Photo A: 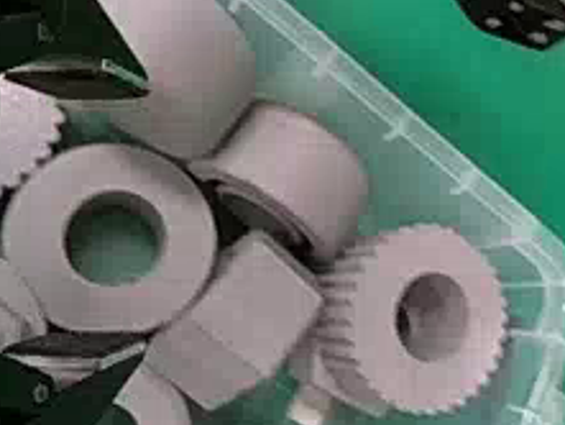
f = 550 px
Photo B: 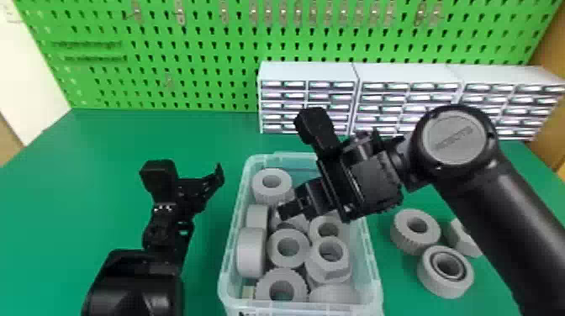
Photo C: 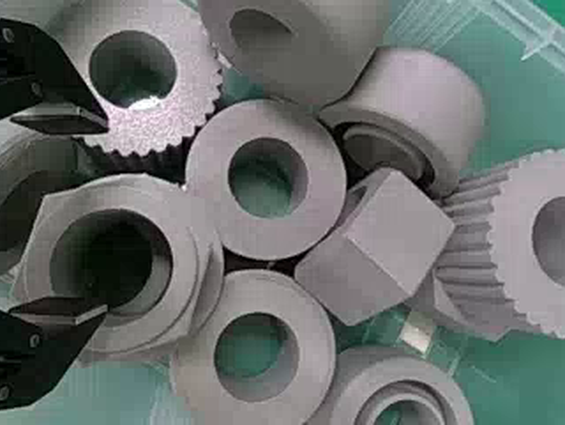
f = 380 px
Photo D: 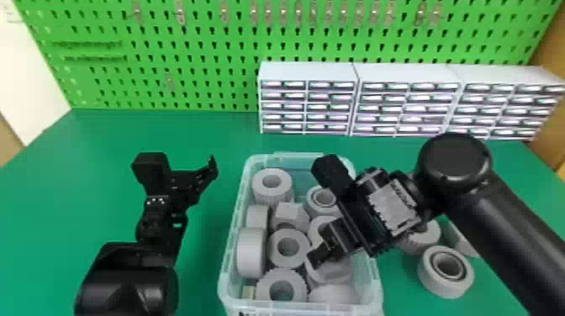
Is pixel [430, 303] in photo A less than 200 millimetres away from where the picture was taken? no
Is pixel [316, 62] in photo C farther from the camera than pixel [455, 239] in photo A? no
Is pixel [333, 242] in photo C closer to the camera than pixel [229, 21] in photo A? yes
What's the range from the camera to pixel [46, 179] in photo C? 213 millimetres
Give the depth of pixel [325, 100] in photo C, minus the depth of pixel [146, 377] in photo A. -70 millimetres
